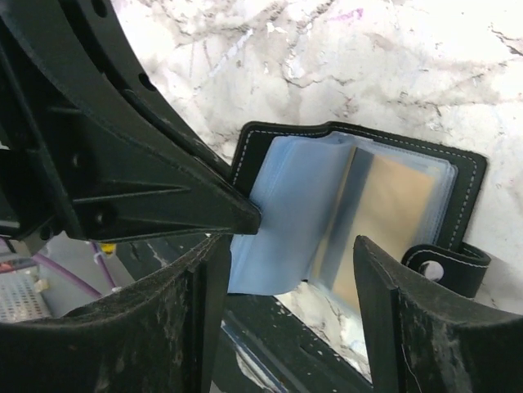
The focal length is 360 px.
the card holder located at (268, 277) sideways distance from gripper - left 13 millimeters
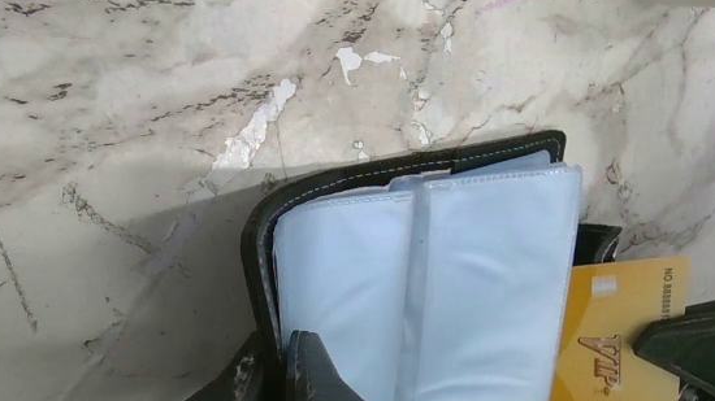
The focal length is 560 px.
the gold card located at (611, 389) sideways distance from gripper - right 130 millimeters
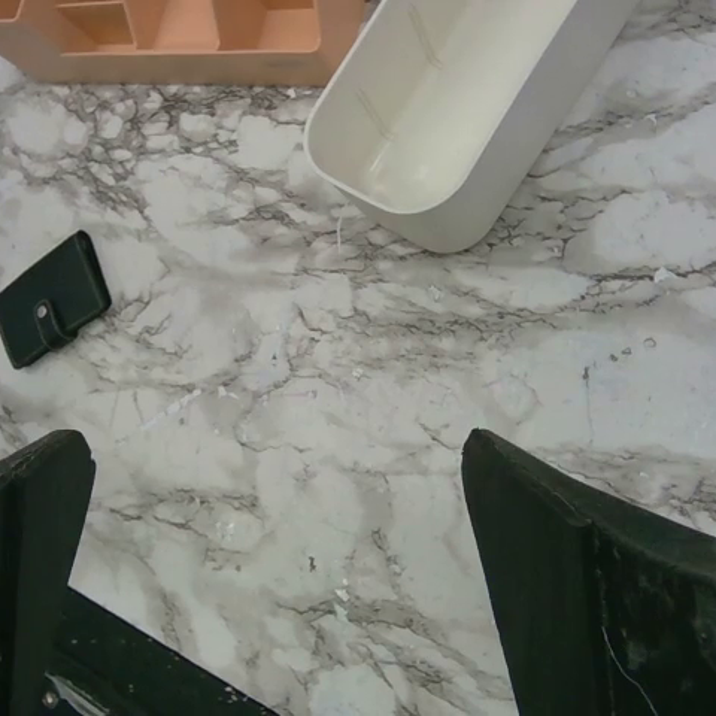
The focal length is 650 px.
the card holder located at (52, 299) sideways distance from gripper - left 190 millimeters
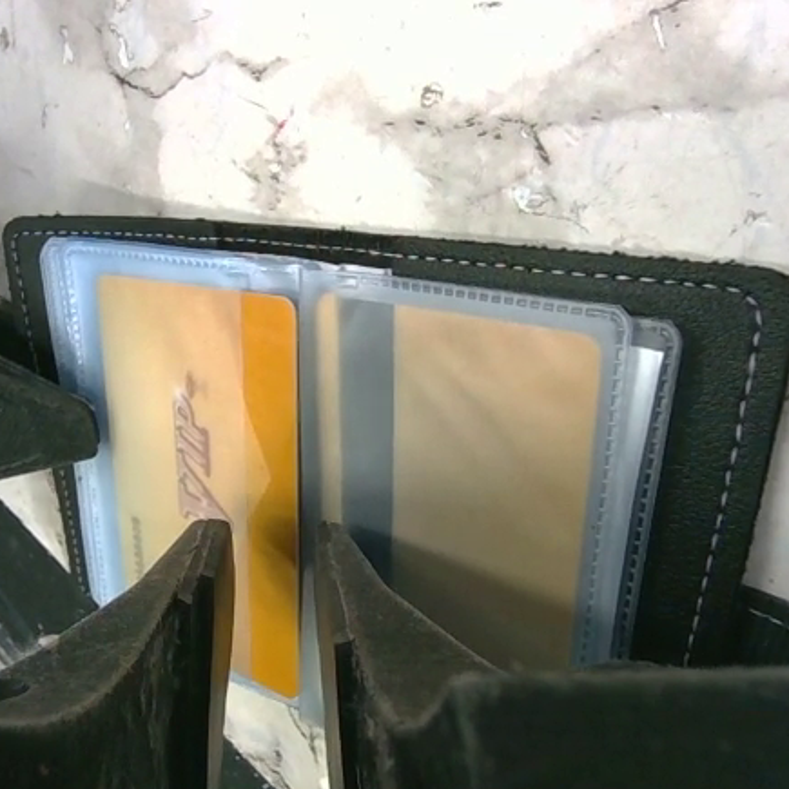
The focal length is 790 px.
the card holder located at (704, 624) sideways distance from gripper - right 60 millimeters
